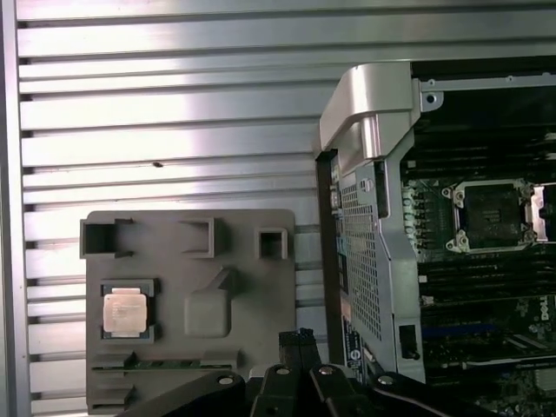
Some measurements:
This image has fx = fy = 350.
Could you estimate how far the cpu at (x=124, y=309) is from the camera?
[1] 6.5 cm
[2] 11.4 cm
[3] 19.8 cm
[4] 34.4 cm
4
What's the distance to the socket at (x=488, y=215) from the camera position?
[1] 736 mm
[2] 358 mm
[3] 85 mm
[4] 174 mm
2
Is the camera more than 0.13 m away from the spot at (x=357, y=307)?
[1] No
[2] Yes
2
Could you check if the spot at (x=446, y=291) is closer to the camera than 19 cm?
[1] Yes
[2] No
2
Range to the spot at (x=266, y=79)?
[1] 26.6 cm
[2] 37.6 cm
2
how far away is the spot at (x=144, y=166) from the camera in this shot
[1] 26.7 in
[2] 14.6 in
2
